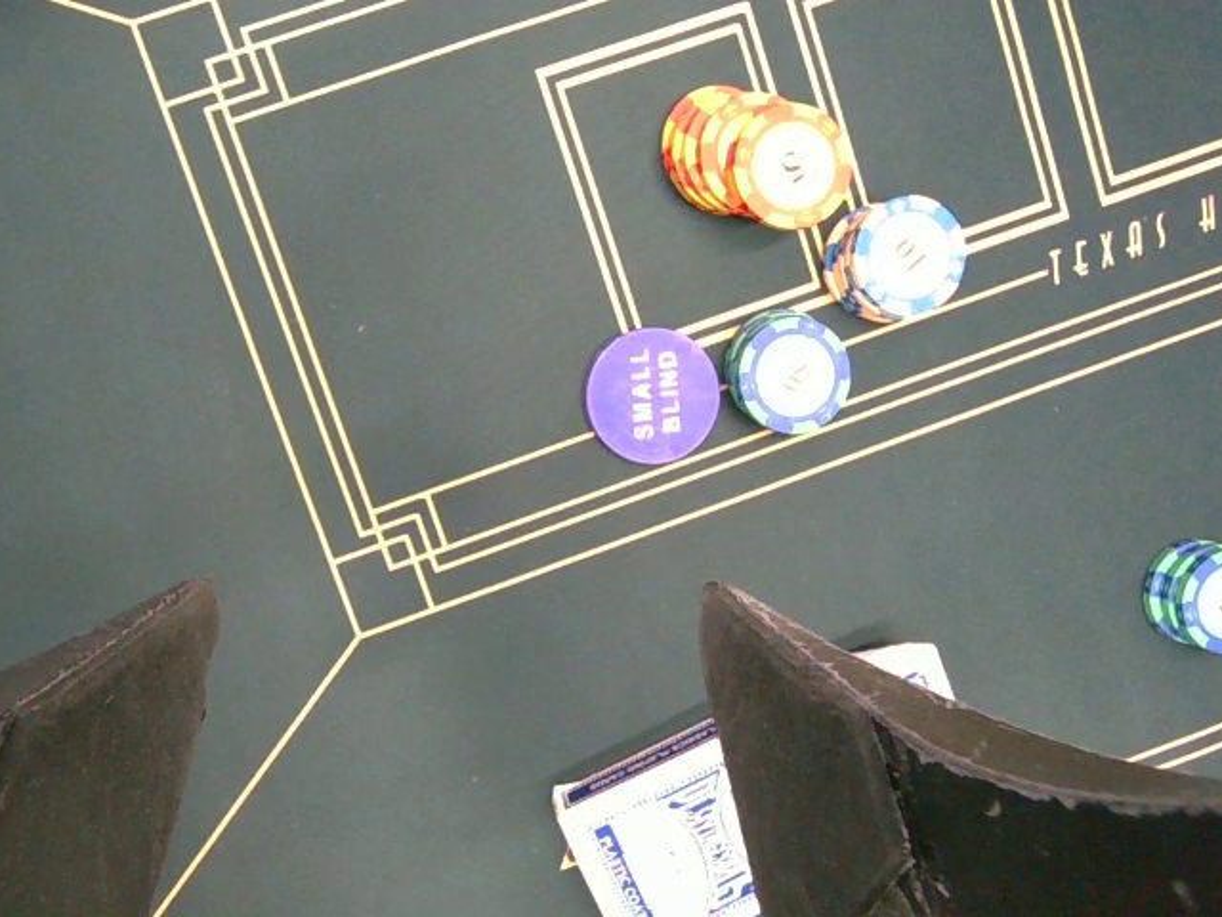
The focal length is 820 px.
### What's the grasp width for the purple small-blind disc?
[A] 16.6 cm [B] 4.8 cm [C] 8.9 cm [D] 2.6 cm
B

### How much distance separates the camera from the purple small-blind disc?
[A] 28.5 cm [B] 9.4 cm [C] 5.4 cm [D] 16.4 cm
A

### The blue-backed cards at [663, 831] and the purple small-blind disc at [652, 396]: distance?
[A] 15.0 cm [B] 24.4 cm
A

